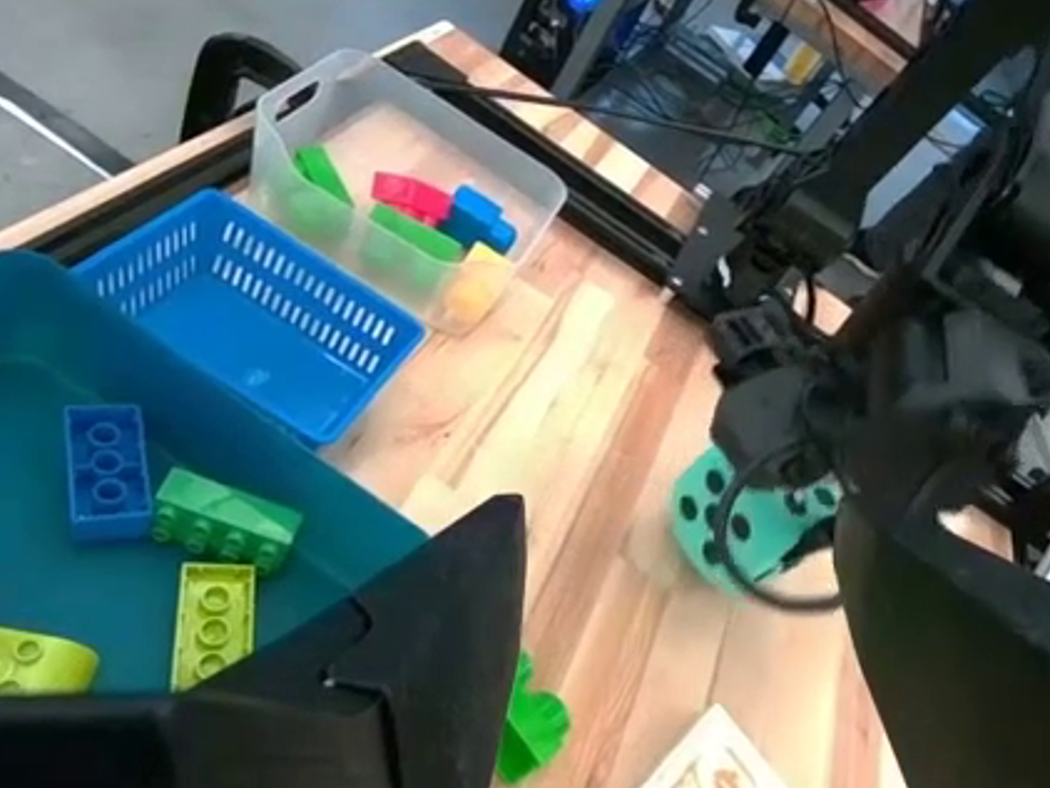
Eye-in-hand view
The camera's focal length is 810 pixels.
the green brick near [230, 525] width estimate (millimeters) = 34
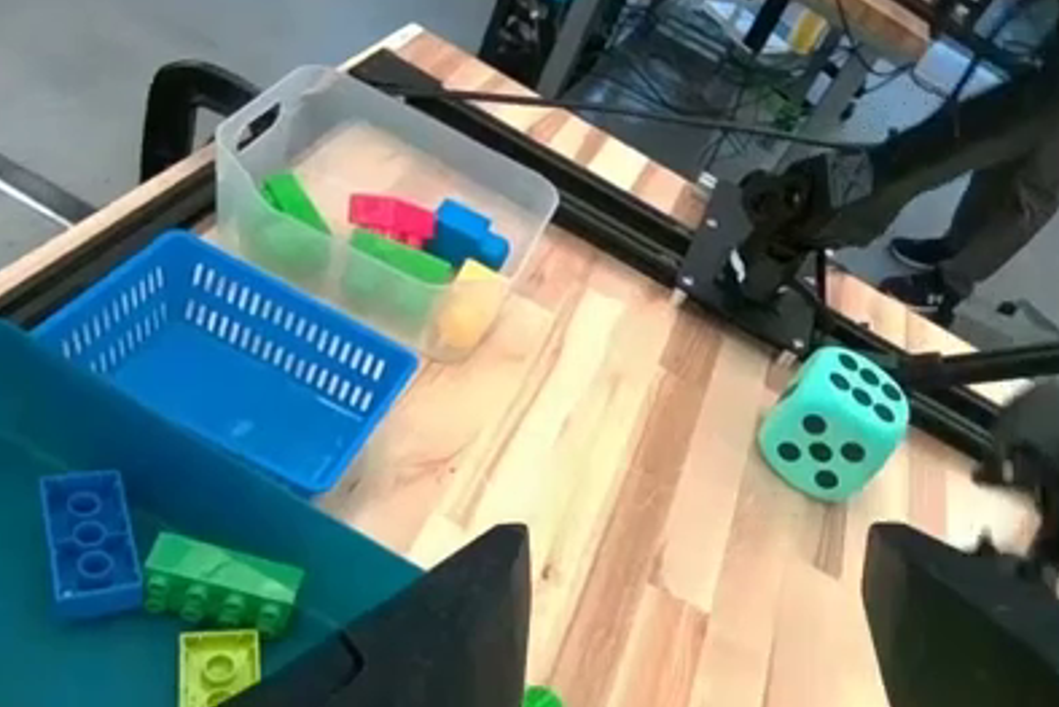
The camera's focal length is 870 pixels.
the dice near [831, 431] width estimate (millimeters) = 81
